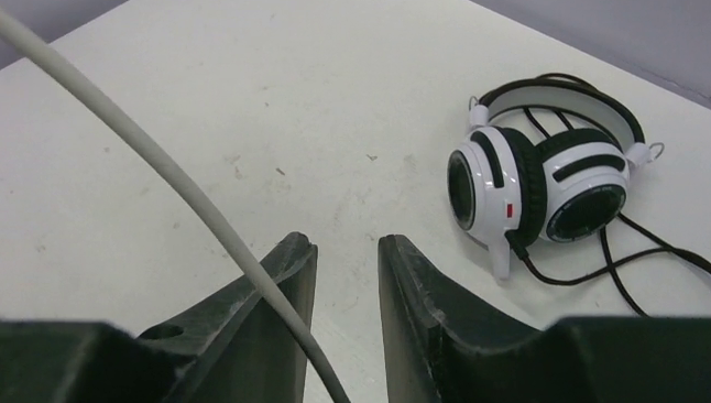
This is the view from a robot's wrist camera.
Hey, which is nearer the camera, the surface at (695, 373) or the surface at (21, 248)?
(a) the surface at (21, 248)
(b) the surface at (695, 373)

(b)

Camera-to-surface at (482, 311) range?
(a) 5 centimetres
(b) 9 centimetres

(b)

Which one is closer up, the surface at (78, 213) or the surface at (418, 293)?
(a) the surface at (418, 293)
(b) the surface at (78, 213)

(a)

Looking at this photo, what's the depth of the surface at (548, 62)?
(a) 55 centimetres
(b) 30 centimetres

(a)

